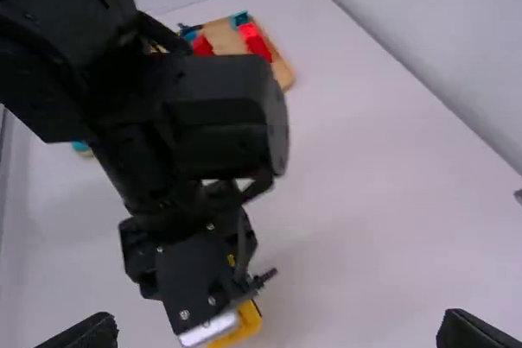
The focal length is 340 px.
Give me the depth of the boxy yellow block.
Answer:
12.7 in
How far sideways must you move the gripper to be aligned with the boxy yellow block?
Answer:
left: 1.3 in
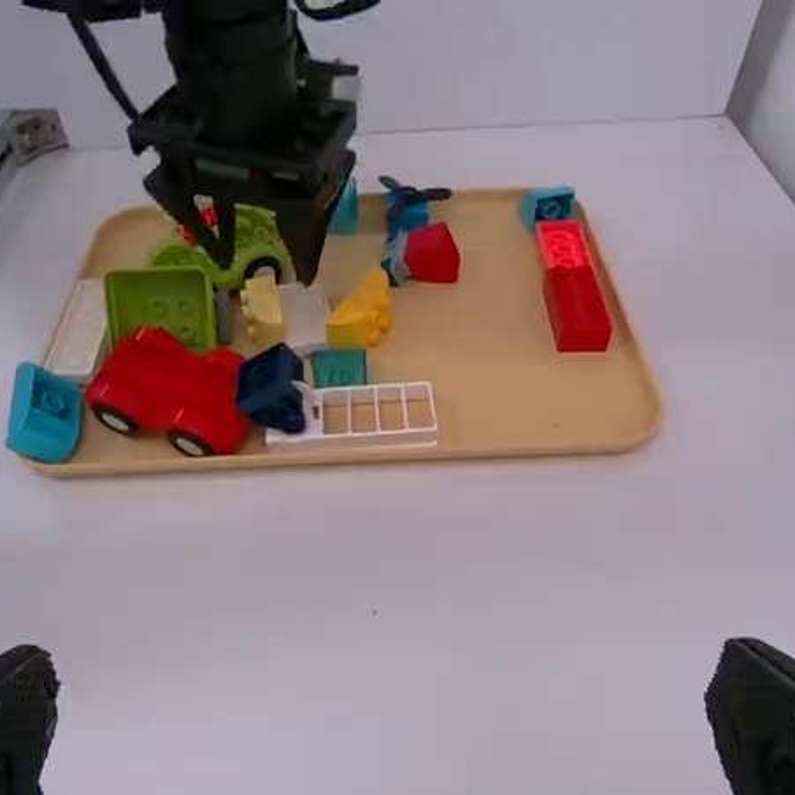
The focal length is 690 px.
Give me the depth of the red car.
Answer:
15.1 in
How far sideways must you move the gripper to be aligned with the red car?
Answer:
left: 5.0 in
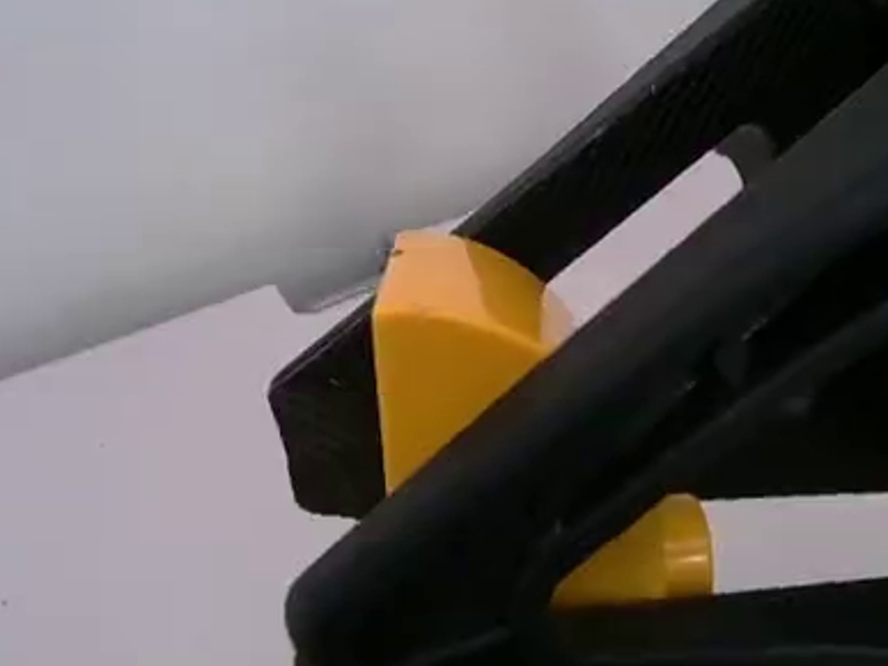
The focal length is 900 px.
Give me the depth of the yellow block.
Answer:
2.4 in
How far sideways must you move the gripper to be aligned with the yellow block?
Answer:
left: 0.3 in
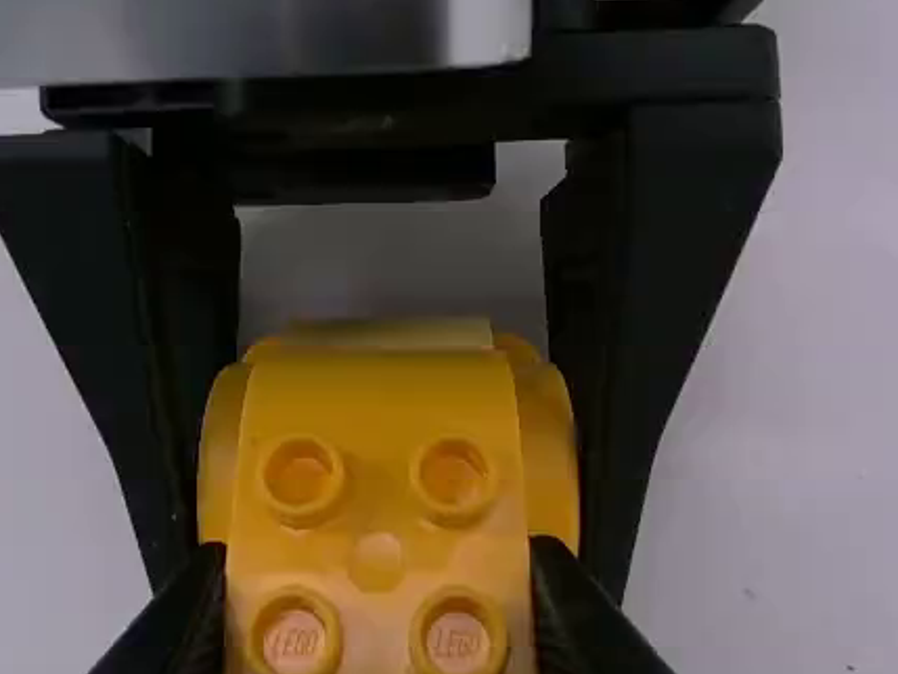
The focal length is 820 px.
Give me the depth of the yellow block.
Answer:
3.5 in
